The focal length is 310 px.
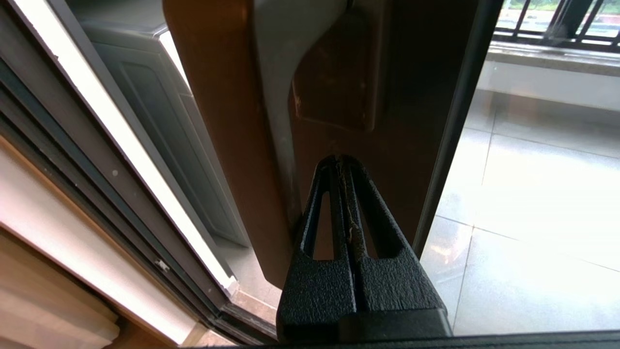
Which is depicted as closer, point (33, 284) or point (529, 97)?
point (33, 284)

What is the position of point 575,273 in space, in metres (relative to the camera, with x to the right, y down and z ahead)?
(0.841, 0.310, 0.983)

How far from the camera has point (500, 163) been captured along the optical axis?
1295 mm

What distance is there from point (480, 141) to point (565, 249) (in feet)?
1.757

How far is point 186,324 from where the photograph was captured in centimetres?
94.1

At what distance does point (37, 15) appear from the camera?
41.8 cm

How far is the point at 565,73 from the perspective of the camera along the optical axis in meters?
1.268

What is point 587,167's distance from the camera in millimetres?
1221

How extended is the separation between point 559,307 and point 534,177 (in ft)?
1.680

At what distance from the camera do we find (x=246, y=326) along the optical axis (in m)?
1.022

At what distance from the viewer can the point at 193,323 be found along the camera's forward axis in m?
0.978

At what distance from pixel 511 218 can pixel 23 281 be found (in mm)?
1460

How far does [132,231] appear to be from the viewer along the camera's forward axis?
0.642 metres

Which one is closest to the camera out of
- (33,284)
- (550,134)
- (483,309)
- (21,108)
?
(21,108)

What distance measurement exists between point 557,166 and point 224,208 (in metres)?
1.310

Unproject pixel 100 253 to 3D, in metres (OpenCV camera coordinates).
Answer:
(-0.422, 0.154, 0.616)

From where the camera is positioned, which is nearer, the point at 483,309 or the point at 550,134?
the point at 483,309
